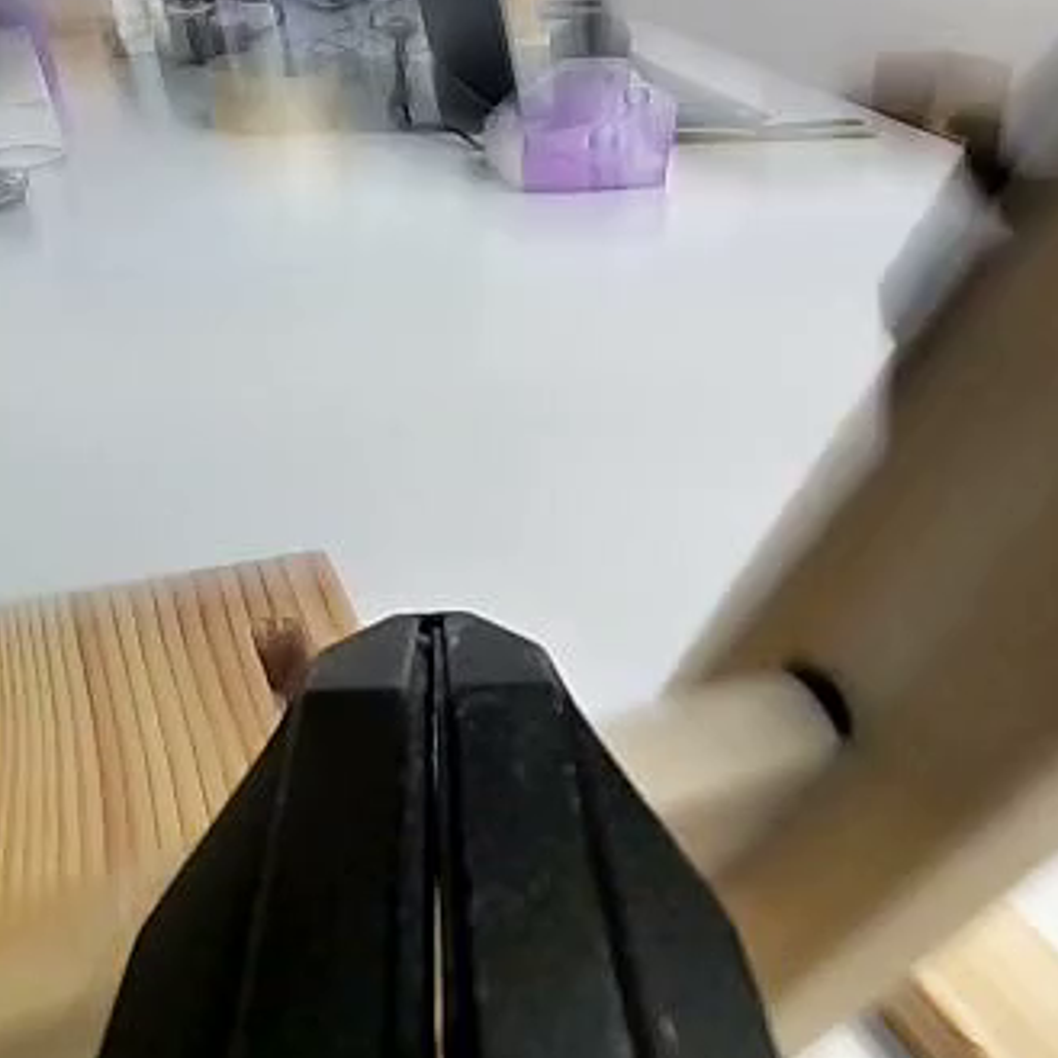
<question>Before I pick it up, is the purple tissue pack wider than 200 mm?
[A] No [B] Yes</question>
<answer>A</answer>
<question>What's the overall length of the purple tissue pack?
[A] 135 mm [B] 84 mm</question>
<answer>A</answer>
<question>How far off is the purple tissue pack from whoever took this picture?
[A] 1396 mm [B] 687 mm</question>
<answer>B</answer>
